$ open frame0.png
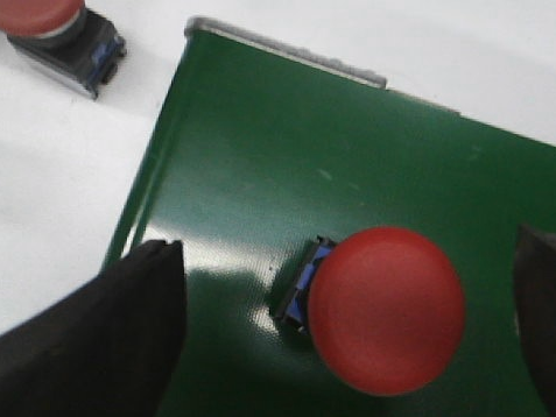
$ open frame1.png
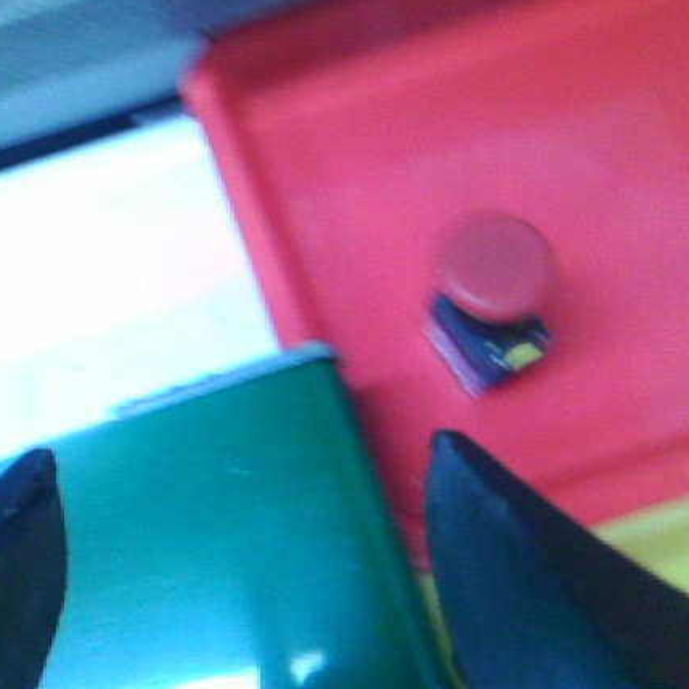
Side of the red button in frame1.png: right.
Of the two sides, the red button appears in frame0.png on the right.
